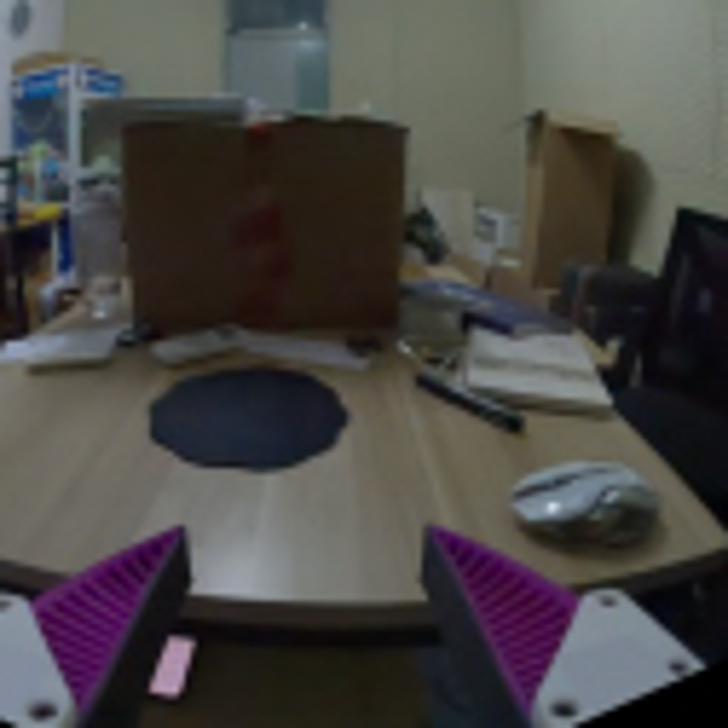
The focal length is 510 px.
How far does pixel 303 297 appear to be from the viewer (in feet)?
2.483

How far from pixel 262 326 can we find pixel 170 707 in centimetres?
55.8

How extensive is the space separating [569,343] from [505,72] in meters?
3.705

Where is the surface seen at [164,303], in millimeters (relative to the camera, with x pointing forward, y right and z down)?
(720, -300, -91)

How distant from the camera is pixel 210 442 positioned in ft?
1.459

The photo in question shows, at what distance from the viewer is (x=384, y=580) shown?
0.302m

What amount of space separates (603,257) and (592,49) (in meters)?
1.288

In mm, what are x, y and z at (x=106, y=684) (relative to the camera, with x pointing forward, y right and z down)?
(72, -46, 62)

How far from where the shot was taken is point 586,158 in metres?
2.030

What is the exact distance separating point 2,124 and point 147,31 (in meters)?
1.463

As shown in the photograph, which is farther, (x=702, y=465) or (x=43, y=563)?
(x=702, y=465)

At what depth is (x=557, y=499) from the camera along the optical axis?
35.0 centimetres

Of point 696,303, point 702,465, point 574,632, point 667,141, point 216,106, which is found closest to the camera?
point 574,632

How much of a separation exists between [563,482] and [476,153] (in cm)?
384.6

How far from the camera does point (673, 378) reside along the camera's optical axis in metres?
1.250

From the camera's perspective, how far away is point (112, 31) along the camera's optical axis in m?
3.216

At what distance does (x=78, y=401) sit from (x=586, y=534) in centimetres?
51.6

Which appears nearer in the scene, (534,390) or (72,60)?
(534,390)

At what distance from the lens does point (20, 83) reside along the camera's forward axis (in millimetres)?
2630

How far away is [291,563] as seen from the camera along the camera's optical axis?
1.019 feet

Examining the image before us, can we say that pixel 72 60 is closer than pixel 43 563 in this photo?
No

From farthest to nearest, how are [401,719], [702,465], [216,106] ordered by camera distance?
[702,465], [216,106], [401,719]

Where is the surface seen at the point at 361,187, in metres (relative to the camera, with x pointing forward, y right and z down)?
(0.709, 0.000, -0.257)
